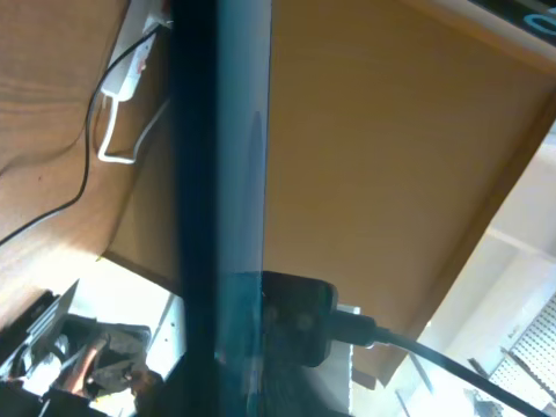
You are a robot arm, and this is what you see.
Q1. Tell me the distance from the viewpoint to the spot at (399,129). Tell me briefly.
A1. The depth is 85.6 centimetres.

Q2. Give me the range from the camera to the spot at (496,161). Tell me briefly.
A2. 87.4 centimetres.

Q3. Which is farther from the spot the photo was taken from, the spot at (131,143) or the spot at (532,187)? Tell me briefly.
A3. The spot at (532,187), it's more distant.

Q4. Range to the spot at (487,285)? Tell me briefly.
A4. 252.9 centimetres or so.

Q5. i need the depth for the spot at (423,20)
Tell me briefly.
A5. Close to 82.3 centimetres.

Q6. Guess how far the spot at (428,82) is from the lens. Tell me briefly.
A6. Maybe 84.3 centimetres.

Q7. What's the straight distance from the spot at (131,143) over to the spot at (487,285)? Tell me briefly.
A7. roughly 252.9 centimetres

